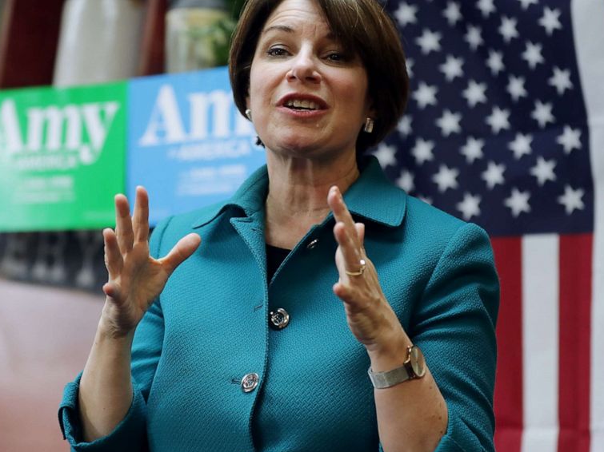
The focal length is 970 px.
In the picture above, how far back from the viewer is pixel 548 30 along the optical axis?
238cm

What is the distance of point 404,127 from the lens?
2480 millimetres

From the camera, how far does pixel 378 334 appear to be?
46.7 inches

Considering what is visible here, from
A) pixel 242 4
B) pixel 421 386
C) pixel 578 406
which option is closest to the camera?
pixel 421 386

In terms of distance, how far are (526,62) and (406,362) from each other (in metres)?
1.39

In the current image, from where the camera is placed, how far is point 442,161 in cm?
244

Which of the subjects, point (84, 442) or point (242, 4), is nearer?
point (84, 442)

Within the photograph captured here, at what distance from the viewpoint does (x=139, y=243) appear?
1.34 m

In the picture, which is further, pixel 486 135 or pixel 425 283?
pixel 486 135

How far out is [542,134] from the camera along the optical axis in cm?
238

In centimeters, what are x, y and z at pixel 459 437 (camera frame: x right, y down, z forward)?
(20, 27, 123)

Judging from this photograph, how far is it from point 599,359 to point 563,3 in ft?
2.80

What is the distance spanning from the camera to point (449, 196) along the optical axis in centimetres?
243

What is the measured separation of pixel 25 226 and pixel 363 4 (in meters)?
1.68

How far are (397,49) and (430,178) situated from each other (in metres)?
0.90

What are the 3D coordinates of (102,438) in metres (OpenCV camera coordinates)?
(-0.29, 0.31, 1.40)

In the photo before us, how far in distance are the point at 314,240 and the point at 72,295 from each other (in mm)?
1764

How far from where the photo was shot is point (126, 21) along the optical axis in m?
3.01

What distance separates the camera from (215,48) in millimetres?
2753

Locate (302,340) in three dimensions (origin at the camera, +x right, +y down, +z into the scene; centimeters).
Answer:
(0, 16, 138)

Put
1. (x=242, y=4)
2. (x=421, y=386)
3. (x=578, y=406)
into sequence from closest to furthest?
(x=421, y=386)
(x=578, y=406)
(x=242, y=4)

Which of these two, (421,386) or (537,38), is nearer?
(421,386)

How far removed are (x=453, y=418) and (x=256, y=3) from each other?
779mm
